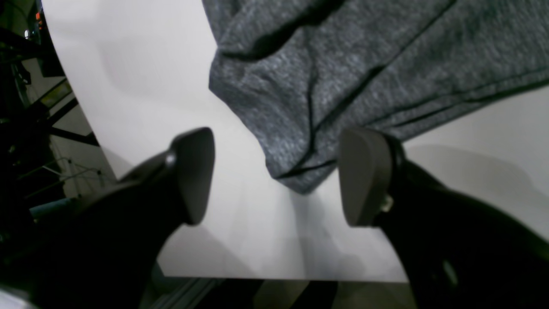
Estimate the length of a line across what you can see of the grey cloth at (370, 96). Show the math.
Physical size ≈ 17.8 cm
Edge pixels: (218, 96), (494, 96)
Size in pixels = 494 - 218 = 276 px
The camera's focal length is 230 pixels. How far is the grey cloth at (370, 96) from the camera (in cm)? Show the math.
Distance = focal length × physical size / size in pixels = 230 × 17.8 / 276 = 14.8 cm
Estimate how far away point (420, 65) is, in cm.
12.0
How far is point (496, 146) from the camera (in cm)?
11.5
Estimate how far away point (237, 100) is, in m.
0.189
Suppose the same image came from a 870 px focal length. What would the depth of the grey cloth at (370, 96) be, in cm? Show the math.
Distance = focal length × physical size / size in pixels = 870 × 17.8 / 276 = 56.1 cm
